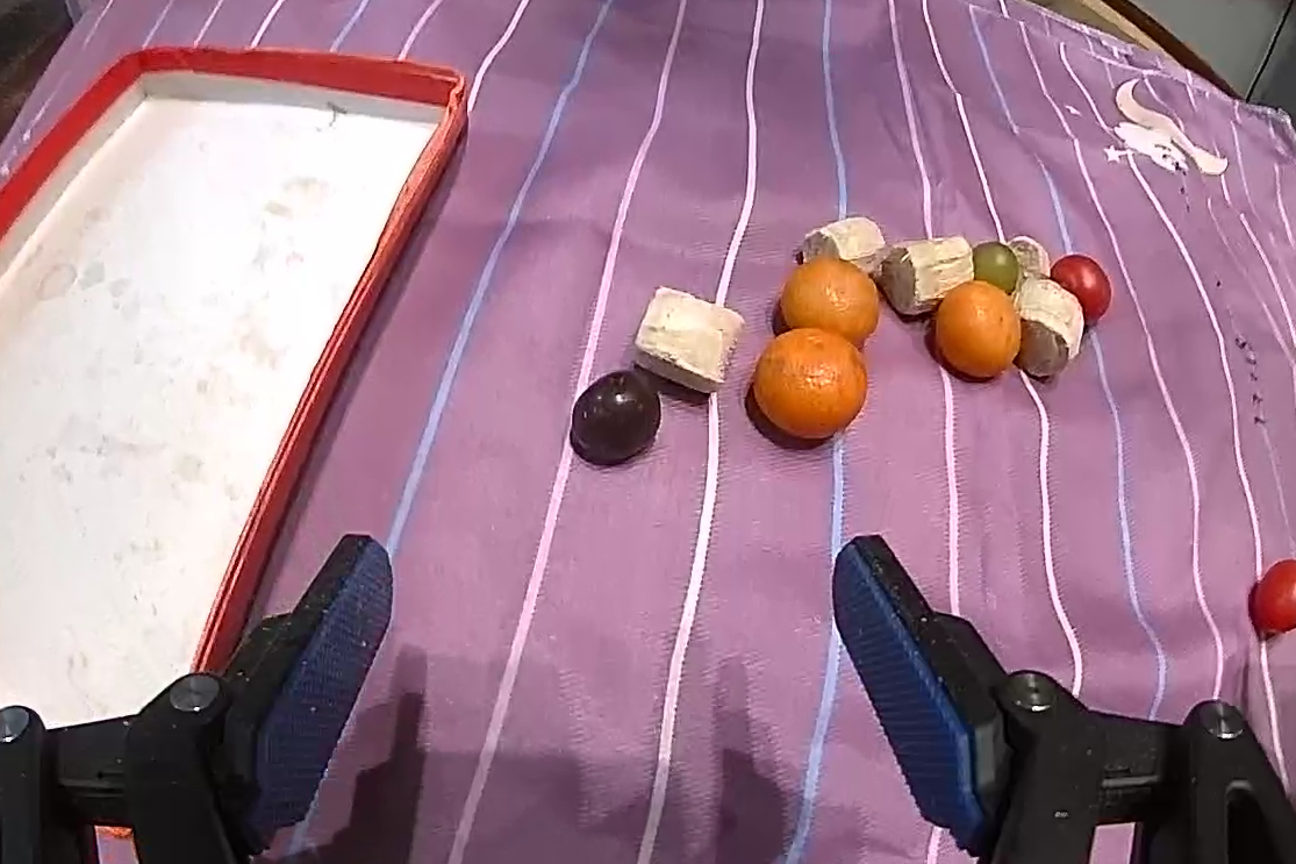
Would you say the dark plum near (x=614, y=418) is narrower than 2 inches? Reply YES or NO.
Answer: YES
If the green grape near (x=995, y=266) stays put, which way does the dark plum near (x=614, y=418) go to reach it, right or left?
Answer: Right
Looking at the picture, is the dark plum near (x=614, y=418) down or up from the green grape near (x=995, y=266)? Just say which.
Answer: Down
